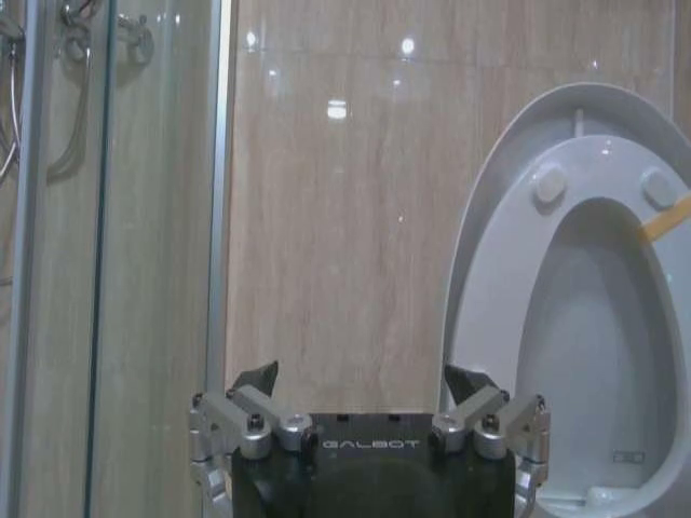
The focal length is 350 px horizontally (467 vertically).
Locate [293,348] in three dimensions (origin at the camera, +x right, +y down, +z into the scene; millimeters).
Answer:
(-117, 143, 778)

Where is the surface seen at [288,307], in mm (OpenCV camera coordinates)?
(-128, 76, 789)

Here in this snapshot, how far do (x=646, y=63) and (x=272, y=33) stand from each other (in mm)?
915

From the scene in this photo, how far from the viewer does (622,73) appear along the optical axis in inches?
33.33

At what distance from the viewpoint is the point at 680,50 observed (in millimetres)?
830

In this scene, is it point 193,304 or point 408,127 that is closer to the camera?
point 193,304

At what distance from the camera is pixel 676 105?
833 millimetres

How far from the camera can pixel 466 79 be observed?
840 mm

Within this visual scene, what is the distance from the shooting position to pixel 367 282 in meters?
0.798

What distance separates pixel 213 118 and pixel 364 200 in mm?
362

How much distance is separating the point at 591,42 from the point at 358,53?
575 mm

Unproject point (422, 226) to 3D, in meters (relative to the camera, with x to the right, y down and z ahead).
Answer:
(0.181, -0.063, 0.818)

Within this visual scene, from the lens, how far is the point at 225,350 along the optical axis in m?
0.780

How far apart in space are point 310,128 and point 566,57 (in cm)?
64.2

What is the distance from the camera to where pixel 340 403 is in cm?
76.5

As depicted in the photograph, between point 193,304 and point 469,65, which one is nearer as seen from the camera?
point 193,304

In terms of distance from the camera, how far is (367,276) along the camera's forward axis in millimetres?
799

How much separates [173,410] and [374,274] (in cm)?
45.8

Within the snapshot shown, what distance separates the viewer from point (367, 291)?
79.6 centimetres

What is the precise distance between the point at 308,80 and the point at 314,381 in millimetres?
525
